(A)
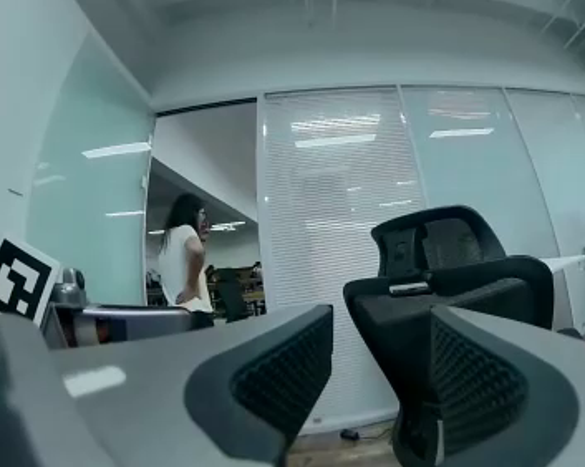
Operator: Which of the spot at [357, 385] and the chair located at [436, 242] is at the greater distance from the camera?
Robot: spot at [357, 385]
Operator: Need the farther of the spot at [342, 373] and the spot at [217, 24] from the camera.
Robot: spot at [217, 24]
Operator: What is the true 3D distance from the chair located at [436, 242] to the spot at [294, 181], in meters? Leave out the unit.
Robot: 1.28
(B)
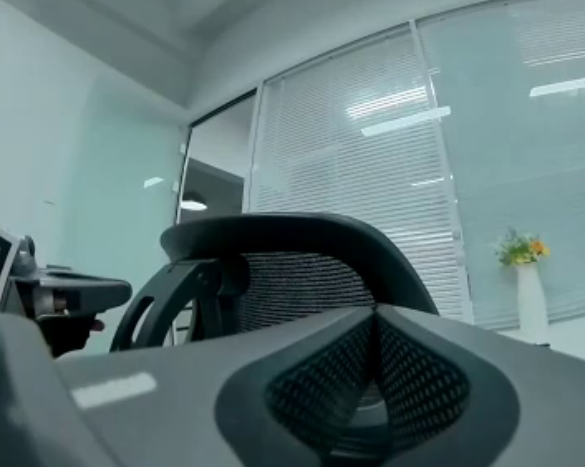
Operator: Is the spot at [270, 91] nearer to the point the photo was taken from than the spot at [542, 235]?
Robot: no
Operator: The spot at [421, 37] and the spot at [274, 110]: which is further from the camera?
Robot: spot at [274, 110]
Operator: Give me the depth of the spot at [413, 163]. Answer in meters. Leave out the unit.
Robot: 0.90
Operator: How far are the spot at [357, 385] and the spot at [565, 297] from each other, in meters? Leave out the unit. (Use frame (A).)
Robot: 1.72
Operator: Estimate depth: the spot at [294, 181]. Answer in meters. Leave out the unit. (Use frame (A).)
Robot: 1.66
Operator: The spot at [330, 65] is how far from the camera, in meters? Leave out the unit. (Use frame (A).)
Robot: 1.72
